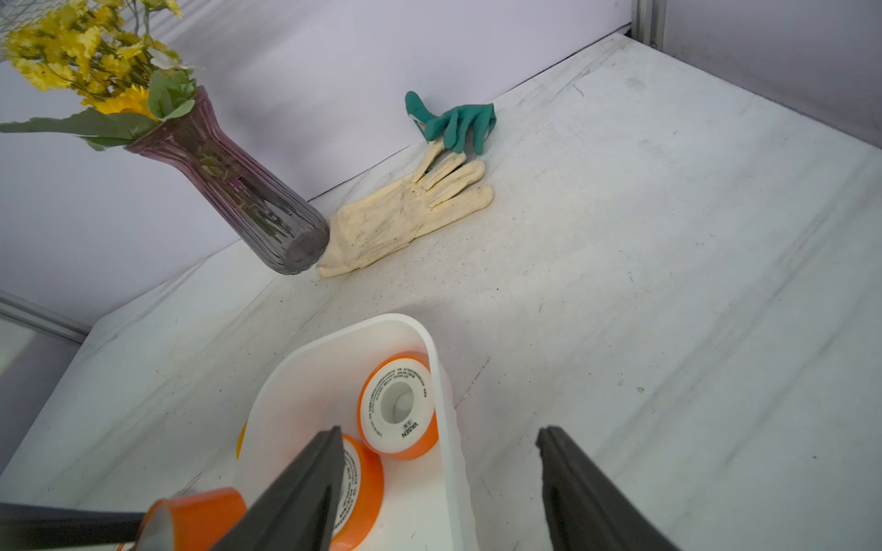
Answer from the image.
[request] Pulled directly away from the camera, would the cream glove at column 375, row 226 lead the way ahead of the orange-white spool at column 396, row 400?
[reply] yes
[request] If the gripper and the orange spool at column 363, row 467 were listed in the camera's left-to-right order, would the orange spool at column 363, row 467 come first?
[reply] yes
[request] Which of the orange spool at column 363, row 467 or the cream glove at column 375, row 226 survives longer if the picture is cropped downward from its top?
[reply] the orange spool
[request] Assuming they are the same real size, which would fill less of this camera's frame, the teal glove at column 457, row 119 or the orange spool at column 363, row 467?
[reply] the teal glove
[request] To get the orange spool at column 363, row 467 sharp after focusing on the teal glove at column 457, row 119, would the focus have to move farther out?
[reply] no
